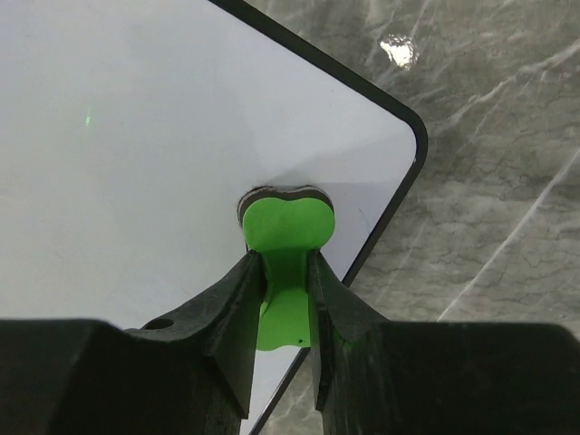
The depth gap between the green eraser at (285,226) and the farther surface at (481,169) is 0.061 m.
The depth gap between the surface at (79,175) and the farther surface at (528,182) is 0.043 m.
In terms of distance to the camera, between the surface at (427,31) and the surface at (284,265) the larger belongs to the surface at (427,31).
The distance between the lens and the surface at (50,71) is 0.125 m.
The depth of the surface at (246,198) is 0.136 m.
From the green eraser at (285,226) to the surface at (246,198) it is 0.019 m.
